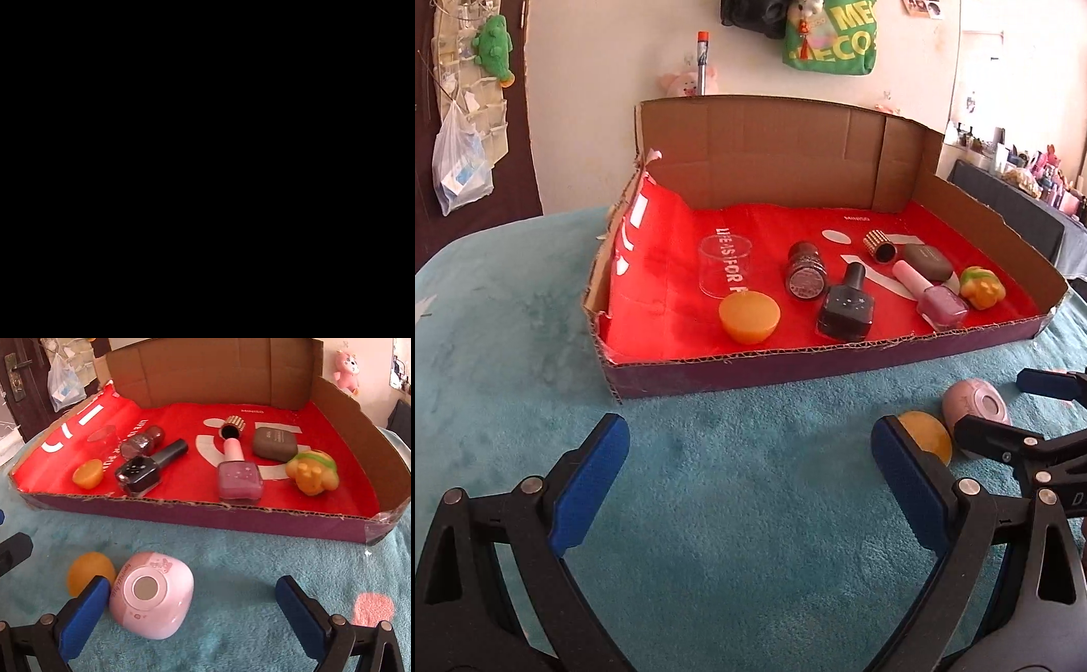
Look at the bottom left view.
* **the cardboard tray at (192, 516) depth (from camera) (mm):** 126
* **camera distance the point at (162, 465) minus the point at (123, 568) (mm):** 74
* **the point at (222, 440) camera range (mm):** 223
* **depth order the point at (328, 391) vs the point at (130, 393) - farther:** point at (130, 393)
